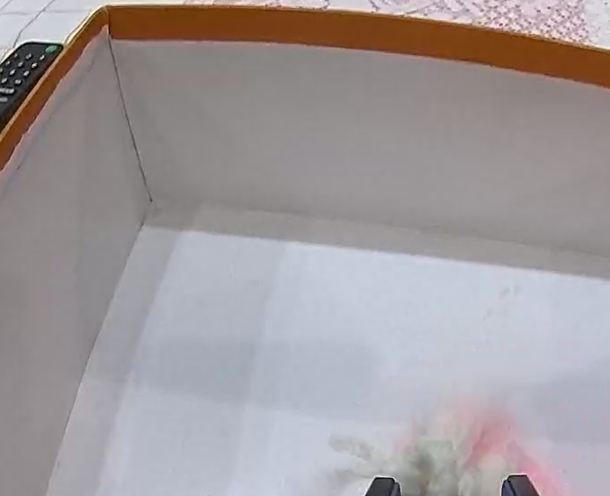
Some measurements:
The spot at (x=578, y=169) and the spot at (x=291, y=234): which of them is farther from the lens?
spot at (x=291, y=234)
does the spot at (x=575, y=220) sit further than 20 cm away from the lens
yes
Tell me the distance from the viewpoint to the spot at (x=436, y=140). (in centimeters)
27.4
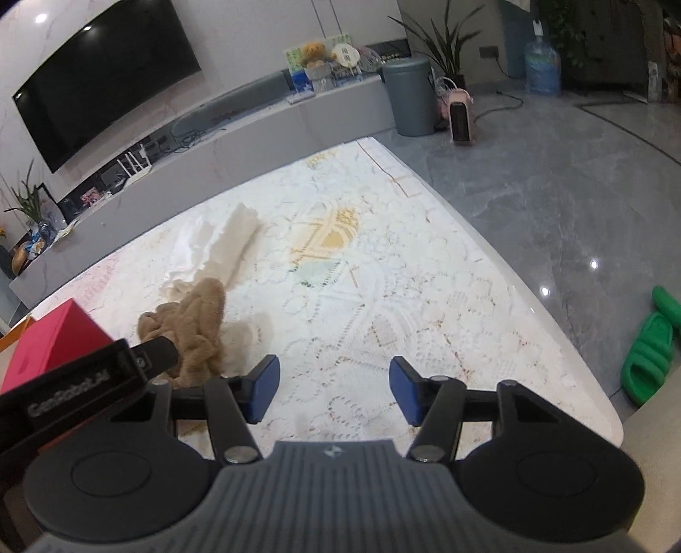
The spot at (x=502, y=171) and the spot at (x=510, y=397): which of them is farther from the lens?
spot at (x=502, y=171)
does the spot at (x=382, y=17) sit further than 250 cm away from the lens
no
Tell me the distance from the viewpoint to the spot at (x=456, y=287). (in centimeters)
24.3
